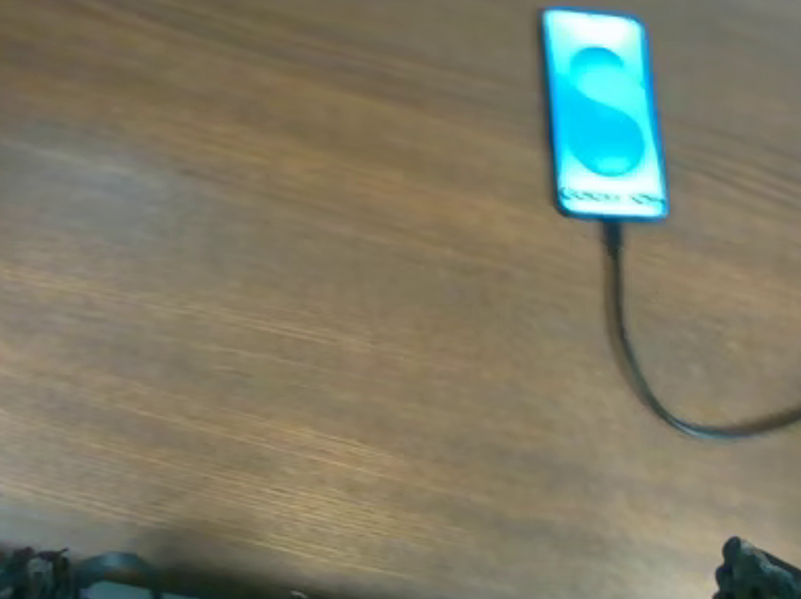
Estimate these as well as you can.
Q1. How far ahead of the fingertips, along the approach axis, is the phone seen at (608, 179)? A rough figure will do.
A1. 15 inches

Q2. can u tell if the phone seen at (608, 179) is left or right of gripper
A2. right

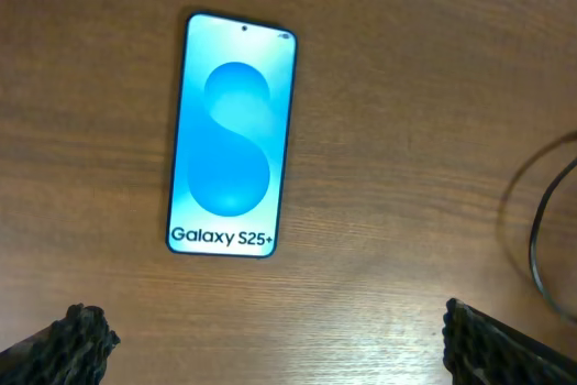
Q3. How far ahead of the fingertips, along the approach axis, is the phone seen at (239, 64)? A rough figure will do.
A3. 7 inches

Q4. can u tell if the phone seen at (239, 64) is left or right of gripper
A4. left

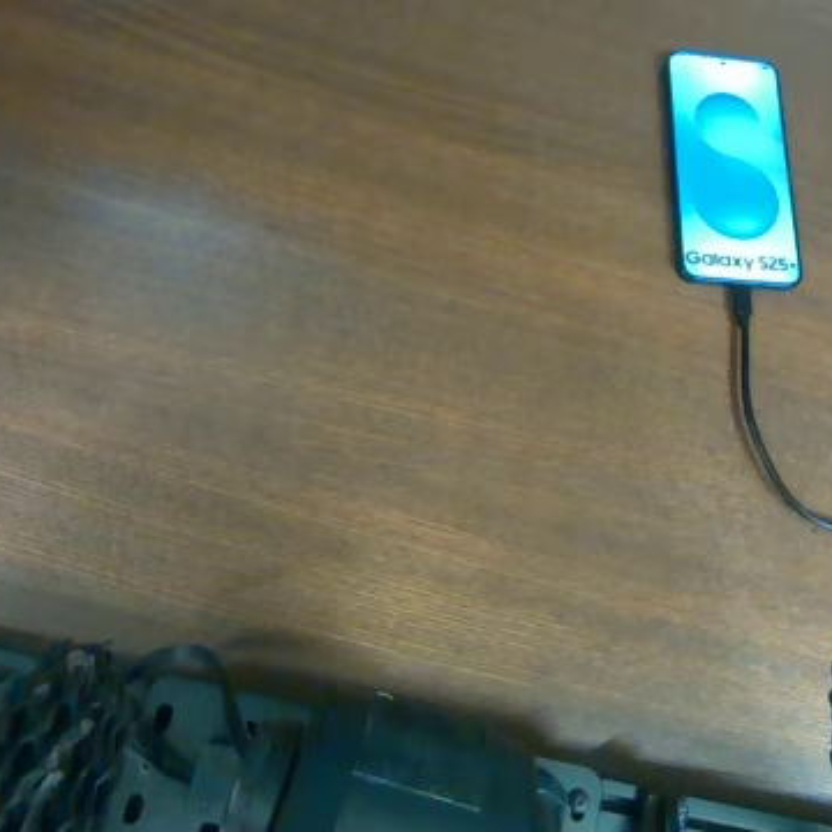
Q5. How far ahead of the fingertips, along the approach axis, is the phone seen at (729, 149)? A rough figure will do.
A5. 16 inches

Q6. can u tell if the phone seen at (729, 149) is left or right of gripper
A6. right

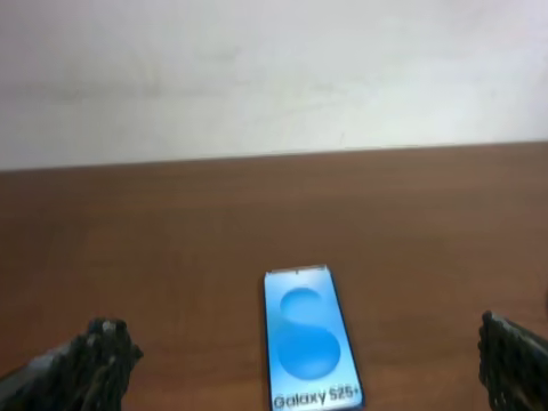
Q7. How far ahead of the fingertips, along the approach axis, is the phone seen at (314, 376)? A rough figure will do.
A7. 6 inches

